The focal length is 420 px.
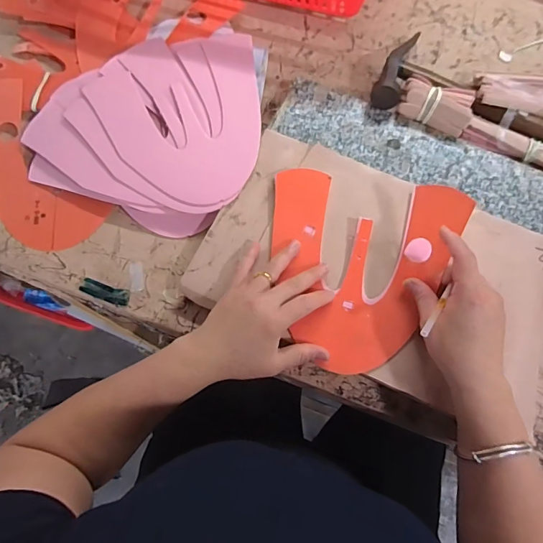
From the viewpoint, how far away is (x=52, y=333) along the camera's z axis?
1122 mm

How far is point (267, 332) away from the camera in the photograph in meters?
0.376

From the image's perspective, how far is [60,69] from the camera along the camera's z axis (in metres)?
0.522

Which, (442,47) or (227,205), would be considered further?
(442,47)

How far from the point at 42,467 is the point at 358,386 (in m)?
0.291

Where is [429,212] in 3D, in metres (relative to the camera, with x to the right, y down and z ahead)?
(0.158, -0.059, 0.416)

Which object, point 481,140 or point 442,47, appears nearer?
point 481,140

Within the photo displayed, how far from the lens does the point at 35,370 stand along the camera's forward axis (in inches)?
43.31

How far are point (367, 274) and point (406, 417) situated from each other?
0.149 meters

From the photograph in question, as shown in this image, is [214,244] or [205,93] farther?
[205,93]

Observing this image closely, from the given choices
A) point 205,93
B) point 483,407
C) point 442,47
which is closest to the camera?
point 483,407

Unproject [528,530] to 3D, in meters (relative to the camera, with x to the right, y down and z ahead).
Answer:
(0.199, 0.200, 0.321)

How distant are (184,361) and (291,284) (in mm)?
124

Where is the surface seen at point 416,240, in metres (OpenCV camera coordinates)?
(0.147, -0.031, 0.422)

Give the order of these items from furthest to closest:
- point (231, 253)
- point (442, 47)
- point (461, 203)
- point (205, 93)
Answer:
1. point (442, 47)
2. point (205, 93)
3. point (231, 253)
4. point (461, 203)

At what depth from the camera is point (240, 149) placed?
474 mm

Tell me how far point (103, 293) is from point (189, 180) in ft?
0.507

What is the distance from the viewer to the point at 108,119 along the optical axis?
47.9 centimetres

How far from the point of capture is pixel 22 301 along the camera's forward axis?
94.4cm

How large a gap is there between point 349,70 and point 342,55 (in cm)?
2.3

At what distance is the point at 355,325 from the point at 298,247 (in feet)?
0.324

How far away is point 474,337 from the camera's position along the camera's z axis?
34.9 centimetres

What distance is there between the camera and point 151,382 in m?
0.370
